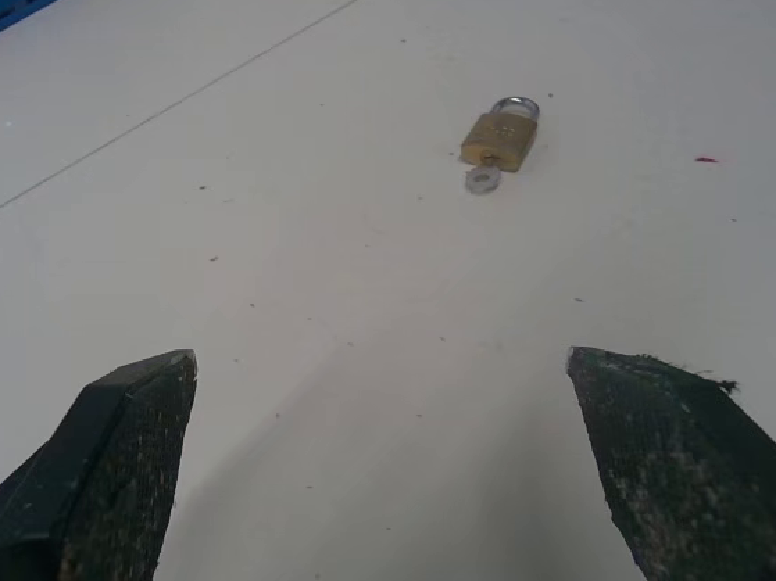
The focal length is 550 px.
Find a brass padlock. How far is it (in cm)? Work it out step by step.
Pixel: (499, 140)
Edges: (479, 120), (531, 146)
Size in the image = sqrt((531 - 479)^2 + (146 - 120)^2) = 58 px
True size ≈ 2.3 cm
Depth = focal length * true size / size in the image = 550 * 2.3 / 58 = 21.8 cm
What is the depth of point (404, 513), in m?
0.135
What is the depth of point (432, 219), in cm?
20.2
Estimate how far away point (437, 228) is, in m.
0.200
